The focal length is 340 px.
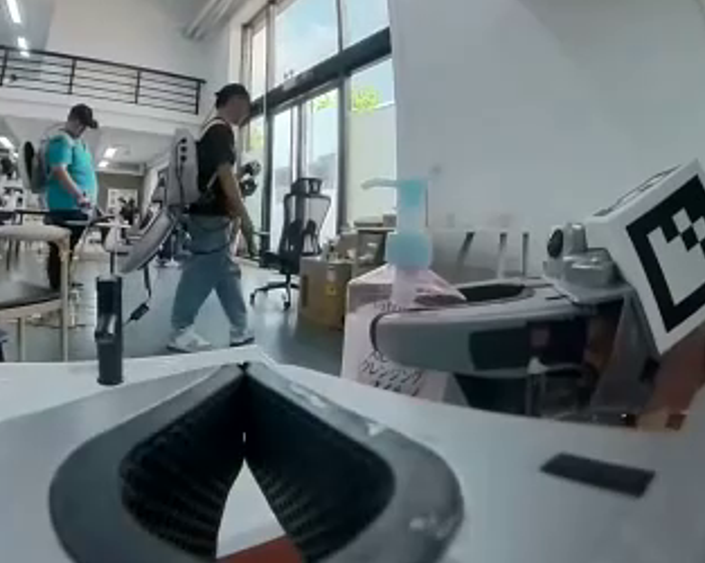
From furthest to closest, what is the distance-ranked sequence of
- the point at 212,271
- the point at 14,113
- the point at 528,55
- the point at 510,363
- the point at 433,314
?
the point at 14,113
the point at 528,55
the point at 212,271
the point at 433,314
the point at 510,363

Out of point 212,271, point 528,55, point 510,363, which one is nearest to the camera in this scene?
point 510,363

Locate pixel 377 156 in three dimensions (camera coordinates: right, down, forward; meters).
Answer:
(0.292, -1.240, 3.383)

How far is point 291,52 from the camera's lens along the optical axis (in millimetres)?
4085

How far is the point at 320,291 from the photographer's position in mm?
2531

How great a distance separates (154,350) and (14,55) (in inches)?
236.49

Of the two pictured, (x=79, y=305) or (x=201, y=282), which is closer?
(x=201, y=282)

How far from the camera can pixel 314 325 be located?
2.567m

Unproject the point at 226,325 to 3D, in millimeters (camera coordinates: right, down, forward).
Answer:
(-876, 341, 2360)

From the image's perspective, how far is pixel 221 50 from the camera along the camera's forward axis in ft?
15.740

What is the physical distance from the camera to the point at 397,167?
281.9 cm

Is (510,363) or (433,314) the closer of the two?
(510,363)

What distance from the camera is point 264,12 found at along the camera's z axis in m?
4.313

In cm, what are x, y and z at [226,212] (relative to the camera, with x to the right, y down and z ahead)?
(-62.8, -34.0, 162.3)

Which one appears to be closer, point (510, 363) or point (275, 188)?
point (510, 363)

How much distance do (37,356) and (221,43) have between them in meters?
5.925

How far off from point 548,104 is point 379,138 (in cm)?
172.1

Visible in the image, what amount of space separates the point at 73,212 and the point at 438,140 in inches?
111.70

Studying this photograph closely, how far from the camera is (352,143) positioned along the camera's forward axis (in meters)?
3.579

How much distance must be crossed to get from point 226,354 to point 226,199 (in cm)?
116.4

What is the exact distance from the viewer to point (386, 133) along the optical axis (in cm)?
327.9

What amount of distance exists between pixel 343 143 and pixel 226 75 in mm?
2952

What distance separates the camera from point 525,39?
1.940m
